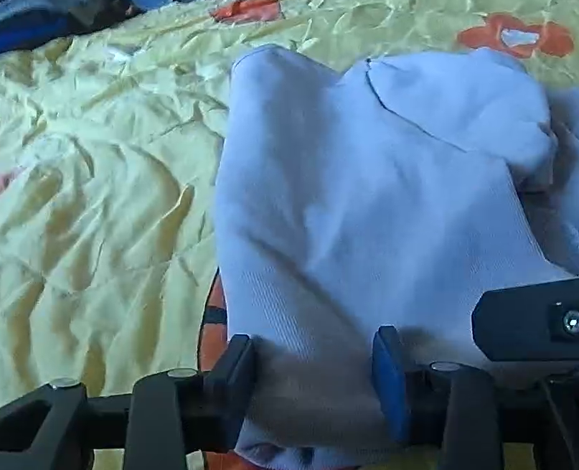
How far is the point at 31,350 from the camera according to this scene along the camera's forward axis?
201 millimetres

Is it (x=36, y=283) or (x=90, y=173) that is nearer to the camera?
(x=36, y=283)

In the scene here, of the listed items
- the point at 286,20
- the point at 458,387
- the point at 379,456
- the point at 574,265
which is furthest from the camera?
the point at 286,20

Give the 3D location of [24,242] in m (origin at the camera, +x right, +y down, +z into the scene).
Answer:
(-0.145, 0.005, 0.268)

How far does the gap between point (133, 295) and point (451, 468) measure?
0.578 feet

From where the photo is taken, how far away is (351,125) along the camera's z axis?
0.26 metres

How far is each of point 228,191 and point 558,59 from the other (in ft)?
0.90

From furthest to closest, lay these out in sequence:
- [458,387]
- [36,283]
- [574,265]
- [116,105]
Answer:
[116,105], [36,283], [574,265], [458,387]

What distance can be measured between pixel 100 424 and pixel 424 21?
1.405 feet

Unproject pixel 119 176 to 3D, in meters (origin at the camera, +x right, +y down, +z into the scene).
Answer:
(-0.103, -0.035, 0.312)

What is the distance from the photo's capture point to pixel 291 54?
1.069 ft

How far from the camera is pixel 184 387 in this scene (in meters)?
0.10

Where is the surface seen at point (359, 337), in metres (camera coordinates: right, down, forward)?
(0.020, 0.030, 0.156)

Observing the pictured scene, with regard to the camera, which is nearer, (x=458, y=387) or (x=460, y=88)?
(x=458, y=387)

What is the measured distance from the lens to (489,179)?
17.6 cm

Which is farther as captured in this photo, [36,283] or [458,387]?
[36,283]

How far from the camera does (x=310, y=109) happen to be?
280 millimetres

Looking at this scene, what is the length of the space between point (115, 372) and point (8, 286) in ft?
0.31

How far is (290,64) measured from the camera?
12.57 inches

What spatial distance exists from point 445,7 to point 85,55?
40.4 centimetres

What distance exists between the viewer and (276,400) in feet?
0.45

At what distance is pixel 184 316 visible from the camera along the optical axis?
203mm

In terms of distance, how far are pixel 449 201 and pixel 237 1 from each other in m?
0.52
